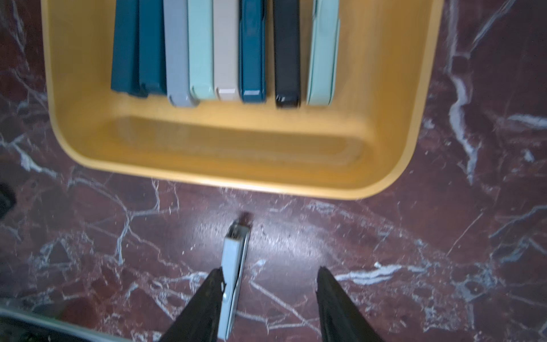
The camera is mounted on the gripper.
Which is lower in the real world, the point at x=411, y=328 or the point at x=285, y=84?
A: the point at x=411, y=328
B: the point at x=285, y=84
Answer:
A
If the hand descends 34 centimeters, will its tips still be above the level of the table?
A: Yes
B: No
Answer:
B
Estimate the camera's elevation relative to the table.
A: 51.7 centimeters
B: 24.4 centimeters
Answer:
B
